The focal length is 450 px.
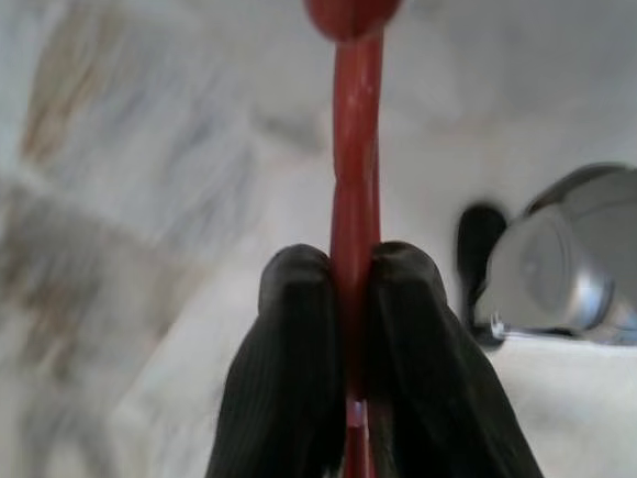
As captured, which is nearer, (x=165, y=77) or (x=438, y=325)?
(x=438, y=325)

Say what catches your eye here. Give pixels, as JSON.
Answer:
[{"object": "red hanger", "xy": [355, 136]}]

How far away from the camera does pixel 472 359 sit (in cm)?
6.4

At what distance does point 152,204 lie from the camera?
2.333ft

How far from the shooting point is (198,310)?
0.717 meters

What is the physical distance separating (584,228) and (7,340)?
0.956 m

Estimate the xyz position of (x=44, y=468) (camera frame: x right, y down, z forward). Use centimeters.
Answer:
(-52.5, 44.0, 84.6)

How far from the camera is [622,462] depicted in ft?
2.039

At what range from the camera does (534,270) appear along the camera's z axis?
0.278 meters

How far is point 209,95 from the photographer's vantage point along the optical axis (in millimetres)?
661

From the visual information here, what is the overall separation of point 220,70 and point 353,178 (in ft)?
2.092

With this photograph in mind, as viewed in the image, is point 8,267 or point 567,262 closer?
point 567,262

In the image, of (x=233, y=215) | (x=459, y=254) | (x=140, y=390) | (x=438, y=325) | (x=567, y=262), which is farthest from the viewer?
(x=140, y=390)

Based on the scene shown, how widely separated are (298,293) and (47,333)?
35.44 inches

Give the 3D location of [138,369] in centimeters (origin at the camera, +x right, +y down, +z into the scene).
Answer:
(-31.0, 22.6, 76.5)

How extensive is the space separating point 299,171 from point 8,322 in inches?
24.89

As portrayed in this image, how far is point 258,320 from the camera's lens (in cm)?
7.5

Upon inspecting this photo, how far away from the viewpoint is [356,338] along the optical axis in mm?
78
